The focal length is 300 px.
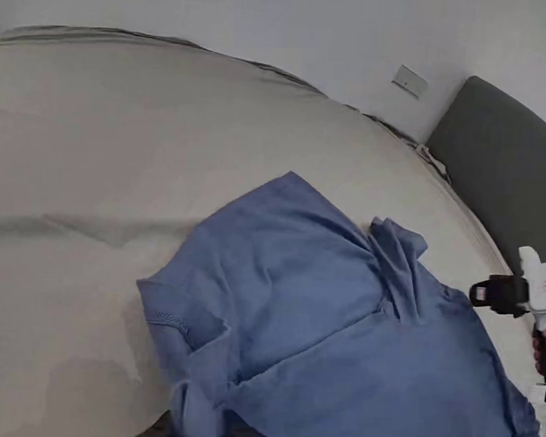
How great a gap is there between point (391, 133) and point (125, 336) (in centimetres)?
136.7

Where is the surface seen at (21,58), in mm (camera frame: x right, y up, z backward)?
(-588, 466, -519)

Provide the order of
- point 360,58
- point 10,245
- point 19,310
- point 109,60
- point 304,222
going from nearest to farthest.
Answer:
point 19,310 → point 10,245 → point 304,222 → point 109,60 → point 360,58

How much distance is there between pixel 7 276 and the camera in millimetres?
167

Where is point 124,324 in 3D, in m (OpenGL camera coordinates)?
(-0.109, -0.077, -0.190)

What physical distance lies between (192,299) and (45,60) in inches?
29.45

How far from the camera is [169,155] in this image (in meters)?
0.386

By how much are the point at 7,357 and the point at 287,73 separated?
1.299m

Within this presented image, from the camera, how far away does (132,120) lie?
1.395 ft

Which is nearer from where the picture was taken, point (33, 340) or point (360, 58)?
point (33, 340)

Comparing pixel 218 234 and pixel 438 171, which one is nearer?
pixel 218 234

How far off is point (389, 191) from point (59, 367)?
2.239 ft

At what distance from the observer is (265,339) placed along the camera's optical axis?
0.734ft

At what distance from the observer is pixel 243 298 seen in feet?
0.796

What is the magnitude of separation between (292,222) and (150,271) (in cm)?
18.5

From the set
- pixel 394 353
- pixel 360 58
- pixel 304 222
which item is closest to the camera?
pixel 394 353

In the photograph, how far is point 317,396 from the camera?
20.1 cm

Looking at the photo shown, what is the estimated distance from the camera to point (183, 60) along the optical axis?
0.831 metres

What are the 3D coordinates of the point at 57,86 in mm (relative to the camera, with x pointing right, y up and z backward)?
(-382, 280, -441)

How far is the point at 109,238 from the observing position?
242 mm

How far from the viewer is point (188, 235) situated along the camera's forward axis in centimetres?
28.8

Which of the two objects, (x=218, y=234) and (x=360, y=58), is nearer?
(x=218, y=234)

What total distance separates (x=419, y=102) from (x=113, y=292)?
1541mm
